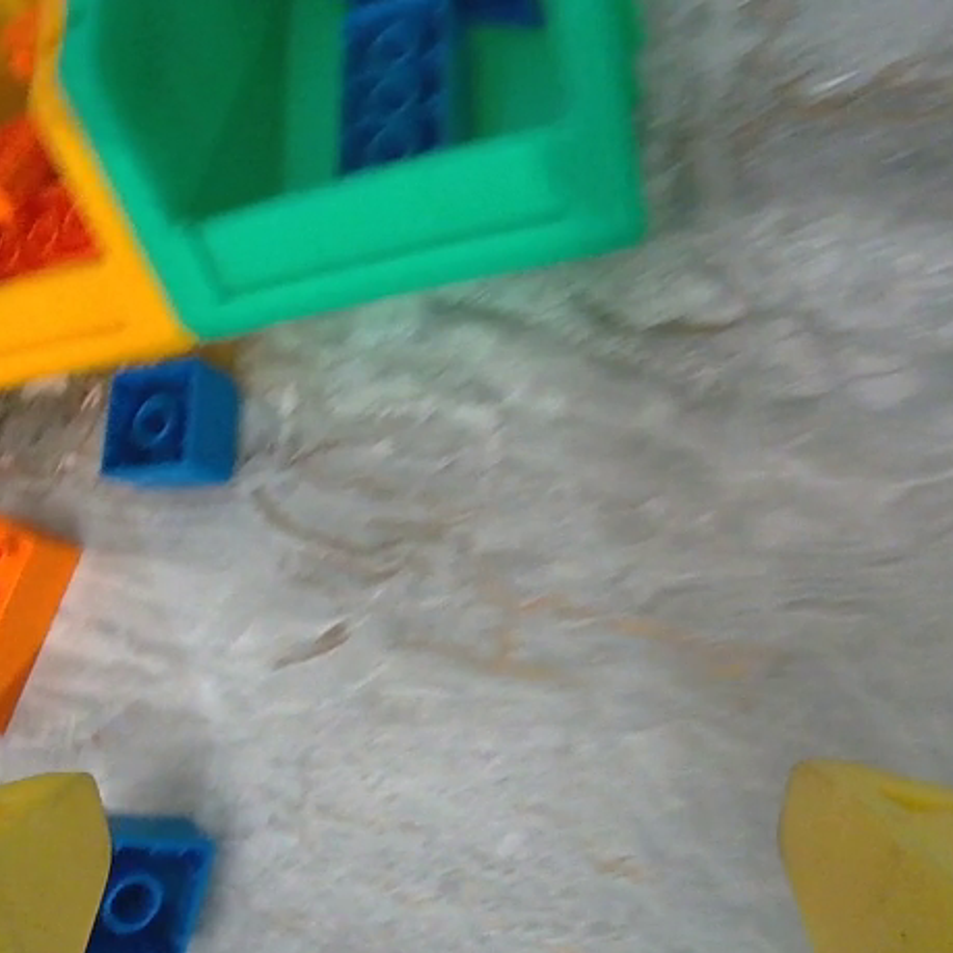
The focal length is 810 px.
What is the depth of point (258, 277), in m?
0.20
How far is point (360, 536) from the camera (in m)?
0.22
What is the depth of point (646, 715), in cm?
17.8
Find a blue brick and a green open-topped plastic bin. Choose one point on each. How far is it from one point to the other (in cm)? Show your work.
Blue brick: at (171, 434), depth ~ 22.5 cm
Green open-topped plastic bin: at (208, 102), depth ~ 21.7 cm
Gap in the image plane ~ 9.0 cm
Depth gap = 22.5 - 21.7 = 0.8 cm
Straight-line distance = sqrt(gap in the image plane**2 + depth gap**2) = sqrt(9.0**2 + 0.8**2) = 9.0 cm
